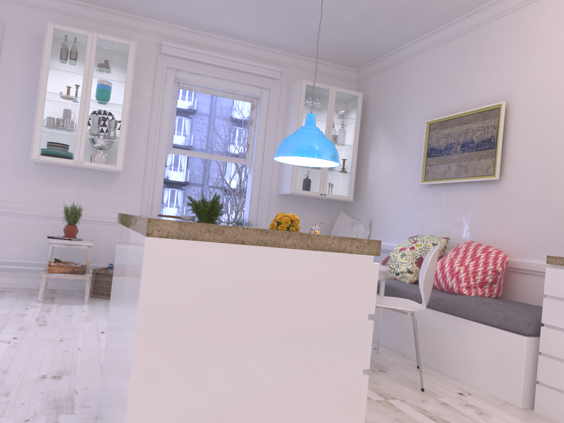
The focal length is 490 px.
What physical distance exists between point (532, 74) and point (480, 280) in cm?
164

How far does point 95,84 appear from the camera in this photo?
4720 millimetres

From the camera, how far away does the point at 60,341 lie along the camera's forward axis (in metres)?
3.07

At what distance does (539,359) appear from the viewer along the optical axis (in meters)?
2.64

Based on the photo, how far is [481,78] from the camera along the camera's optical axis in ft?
13.9

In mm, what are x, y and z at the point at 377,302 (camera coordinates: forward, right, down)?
(3128, 612, 580)

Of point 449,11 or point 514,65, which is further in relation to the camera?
point 449,11

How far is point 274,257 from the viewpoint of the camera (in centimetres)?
128

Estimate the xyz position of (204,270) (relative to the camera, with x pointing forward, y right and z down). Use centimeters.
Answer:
(121, -19, 14)

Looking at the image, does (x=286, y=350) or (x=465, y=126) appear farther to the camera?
(x=465, y=126)

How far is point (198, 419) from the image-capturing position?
3.95 feet

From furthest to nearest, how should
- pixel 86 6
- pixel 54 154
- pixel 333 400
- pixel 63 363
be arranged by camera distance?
pixel 86 6 → pixel 54 154 → pixel 63 363 → pixel 333 400

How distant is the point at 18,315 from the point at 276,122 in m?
3.43

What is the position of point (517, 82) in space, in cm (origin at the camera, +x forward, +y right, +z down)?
(386, 186, -102)

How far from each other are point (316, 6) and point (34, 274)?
380 centimetres

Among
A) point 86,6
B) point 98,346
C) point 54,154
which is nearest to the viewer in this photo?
point 98,346

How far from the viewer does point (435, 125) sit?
4632 millimetres

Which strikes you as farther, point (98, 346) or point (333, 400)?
point (98, 346)

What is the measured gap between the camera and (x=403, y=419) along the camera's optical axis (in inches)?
91.2

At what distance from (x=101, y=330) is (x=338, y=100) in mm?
3664

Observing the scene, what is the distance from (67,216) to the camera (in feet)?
15.0

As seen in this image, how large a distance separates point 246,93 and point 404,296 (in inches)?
126

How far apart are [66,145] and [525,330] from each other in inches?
162
